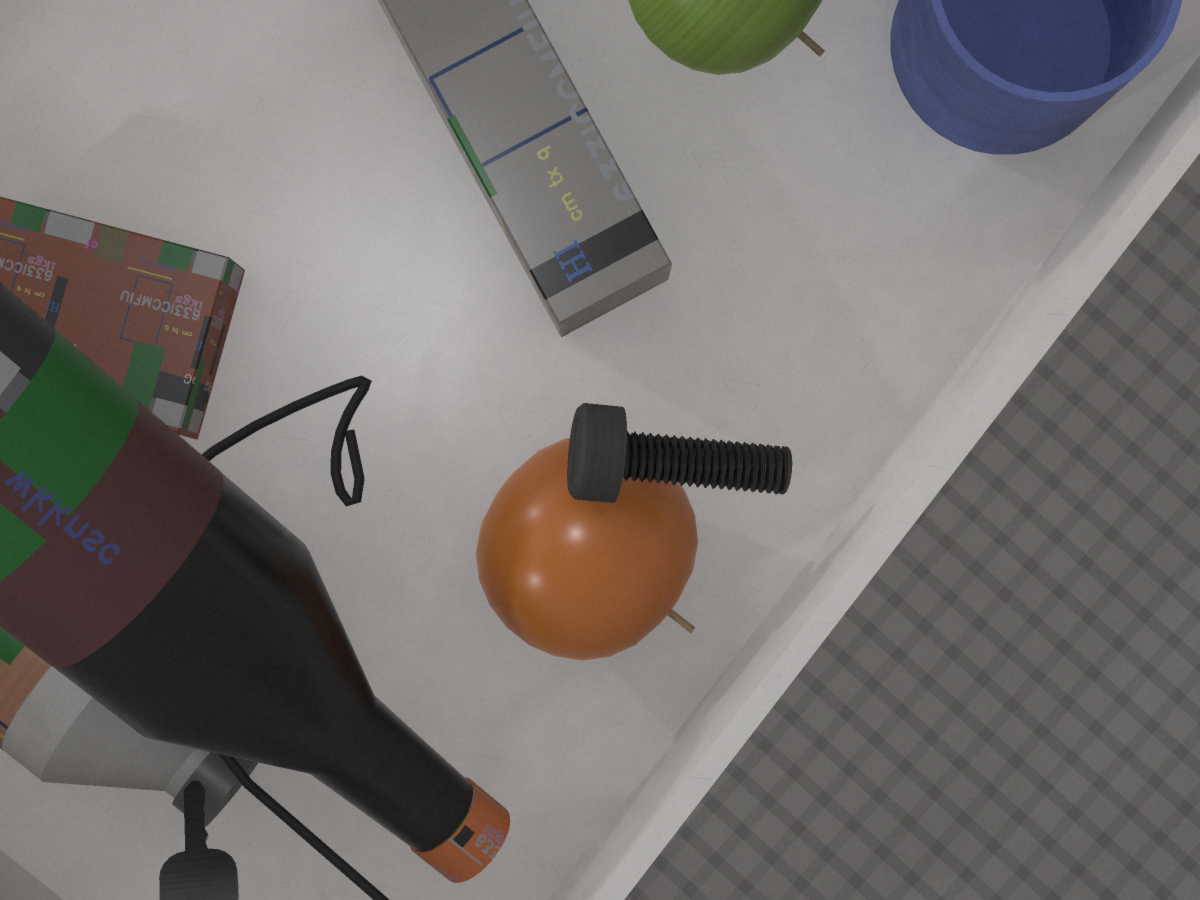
Prompt: Distance of the bolt near (x=663, y=459) from the lens in cm?
Response: 58.6

Prompt: Okay, how far behind the bottle near (x=196, y=602) does the spot at (x=121, y=93) sit in cm?
Response: 14.0

Prompt: What is the distance between the spot at (x=121, y=93) and the bolt near (x=663, y=459), measured point to point in cm?
Response: 25.0

Prompt: Report the point-to-point distance between the bottle near (x=196, y=602) and the spot at (x=777, y=247). In cm, please.
Response: 25.4

